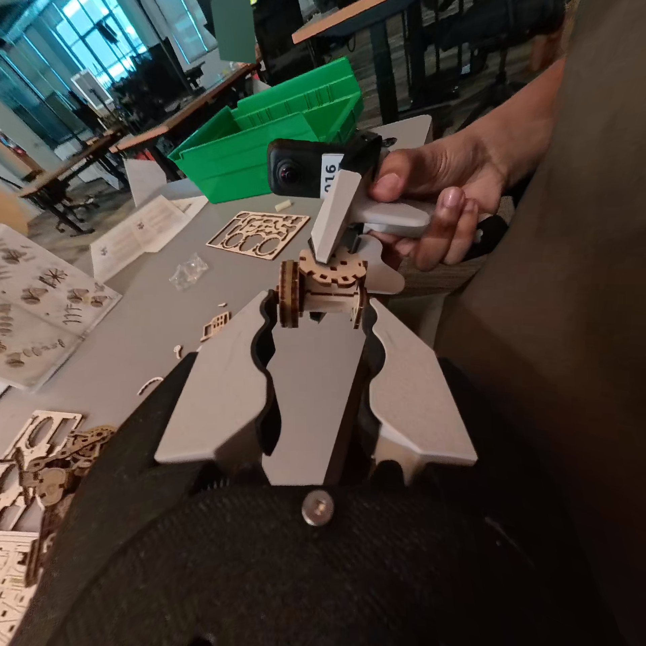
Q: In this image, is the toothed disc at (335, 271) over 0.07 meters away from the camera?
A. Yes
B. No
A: A. Yes
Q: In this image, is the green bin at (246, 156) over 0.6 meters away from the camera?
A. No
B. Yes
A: A. No
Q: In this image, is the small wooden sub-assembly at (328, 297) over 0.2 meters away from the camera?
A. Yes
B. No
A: B. No
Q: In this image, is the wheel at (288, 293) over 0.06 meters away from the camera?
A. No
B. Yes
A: B. Yes
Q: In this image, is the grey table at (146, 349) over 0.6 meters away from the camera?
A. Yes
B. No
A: B. No
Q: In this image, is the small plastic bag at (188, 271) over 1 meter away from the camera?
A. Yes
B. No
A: B. No
